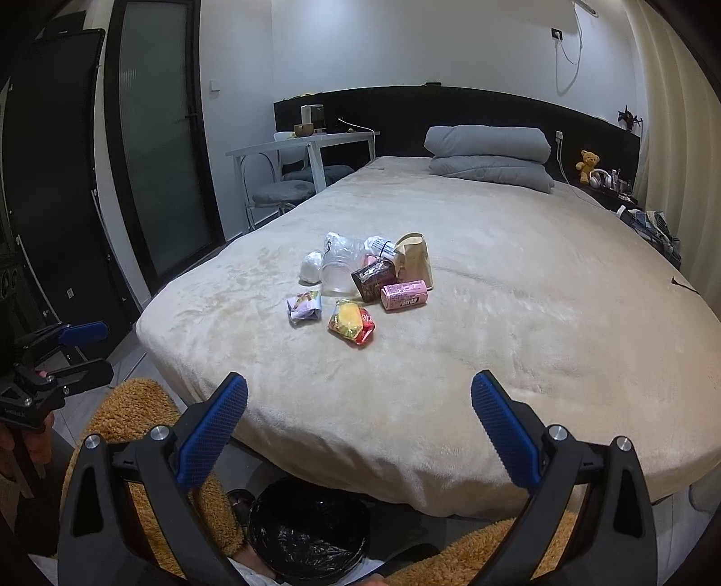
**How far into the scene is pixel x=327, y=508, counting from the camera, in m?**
0.517

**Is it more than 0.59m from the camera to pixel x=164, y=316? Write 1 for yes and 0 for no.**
0

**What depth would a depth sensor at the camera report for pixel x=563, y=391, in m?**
0.252

